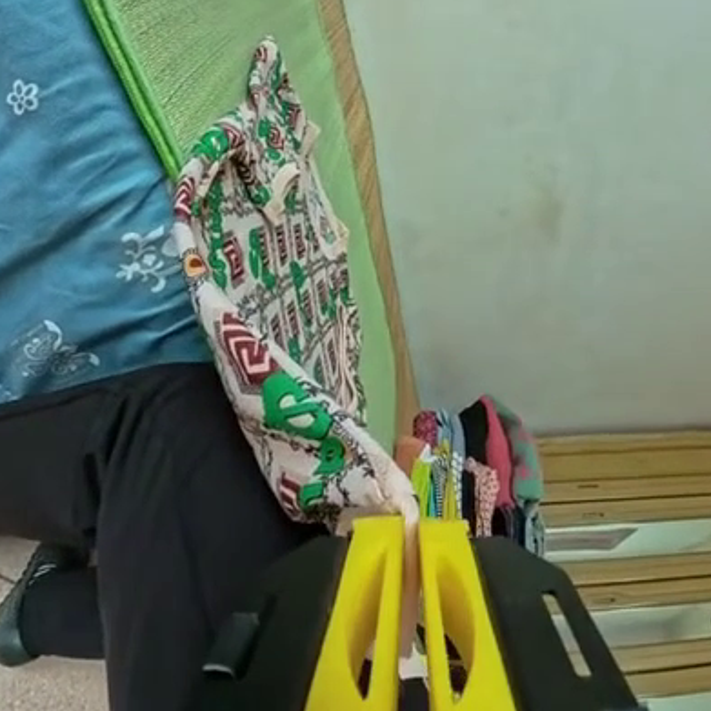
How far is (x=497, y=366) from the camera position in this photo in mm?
2543

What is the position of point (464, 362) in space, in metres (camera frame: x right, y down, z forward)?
(0.536, 0.023, 2.539)

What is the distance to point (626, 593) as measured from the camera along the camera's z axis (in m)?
2.146

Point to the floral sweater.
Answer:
(271,280)

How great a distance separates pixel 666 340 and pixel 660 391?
39.4 centimetres

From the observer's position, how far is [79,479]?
487mm

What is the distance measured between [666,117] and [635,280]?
0.754m

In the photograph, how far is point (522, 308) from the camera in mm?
2263

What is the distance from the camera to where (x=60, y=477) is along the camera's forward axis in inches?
19.67

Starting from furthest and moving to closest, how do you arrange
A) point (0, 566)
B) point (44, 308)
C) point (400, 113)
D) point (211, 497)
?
point (400, 113), point (0, 566), point (44, 308), point (211, 497)

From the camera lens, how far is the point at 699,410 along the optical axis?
255.6 centimetres

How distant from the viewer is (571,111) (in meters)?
1.622

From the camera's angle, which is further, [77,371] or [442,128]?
[442,128]

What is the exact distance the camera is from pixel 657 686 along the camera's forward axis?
1.774 m

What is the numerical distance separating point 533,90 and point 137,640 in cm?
184.3

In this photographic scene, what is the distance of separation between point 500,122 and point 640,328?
1.192 meters

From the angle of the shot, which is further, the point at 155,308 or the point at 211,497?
the point at 155,308

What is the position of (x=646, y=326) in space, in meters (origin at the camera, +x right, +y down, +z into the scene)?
(1.351, -0.217, 2.224)
